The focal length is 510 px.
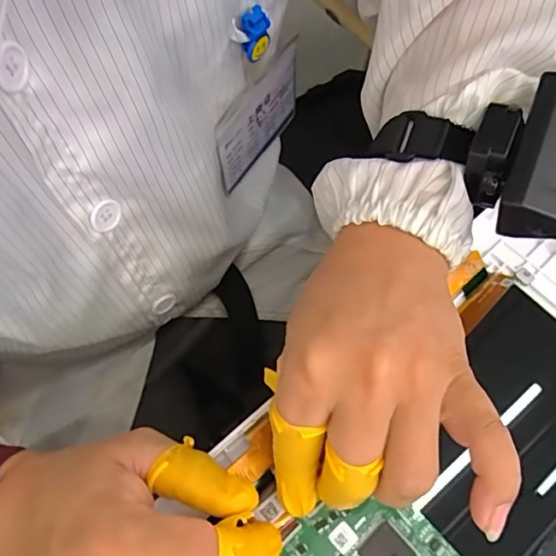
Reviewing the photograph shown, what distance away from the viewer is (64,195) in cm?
26.7

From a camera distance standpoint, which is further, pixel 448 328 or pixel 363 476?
pixel 448 328

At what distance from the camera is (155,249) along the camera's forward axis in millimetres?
334

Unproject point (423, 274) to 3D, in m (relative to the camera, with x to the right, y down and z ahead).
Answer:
(0.064, -0.002, 0.225)

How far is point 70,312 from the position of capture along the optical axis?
12.18 inches

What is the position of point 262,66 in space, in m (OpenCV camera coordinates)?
(-0.010, -0.134, 0.324)

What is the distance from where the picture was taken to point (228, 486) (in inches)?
8.48

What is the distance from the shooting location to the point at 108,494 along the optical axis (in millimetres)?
206

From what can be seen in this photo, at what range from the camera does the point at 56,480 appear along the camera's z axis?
0.217 metres

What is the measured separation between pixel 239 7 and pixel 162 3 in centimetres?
6.3

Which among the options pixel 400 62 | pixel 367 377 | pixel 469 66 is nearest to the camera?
pixel 367 377

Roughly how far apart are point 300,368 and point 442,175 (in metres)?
0.112

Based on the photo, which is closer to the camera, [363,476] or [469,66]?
[363,476]

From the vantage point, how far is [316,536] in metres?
0.235

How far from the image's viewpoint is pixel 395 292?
212mm

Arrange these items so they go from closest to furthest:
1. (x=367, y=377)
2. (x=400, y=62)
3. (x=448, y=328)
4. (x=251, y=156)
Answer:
(x=367, y=377) < (x=448, y=328) < (x=400, y=62) < (x=251, y=156)

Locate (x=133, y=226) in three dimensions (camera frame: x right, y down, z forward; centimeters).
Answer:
(-8.8, -3.2, 31.1)

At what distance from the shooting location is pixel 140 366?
45.3cm

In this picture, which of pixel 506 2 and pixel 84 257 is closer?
pixel 506 2

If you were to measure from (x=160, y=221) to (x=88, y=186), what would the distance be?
5.7cm

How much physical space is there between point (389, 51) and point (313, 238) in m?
0.287

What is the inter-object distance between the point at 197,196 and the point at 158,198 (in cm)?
2.6

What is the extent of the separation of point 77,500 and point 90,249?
144 mm
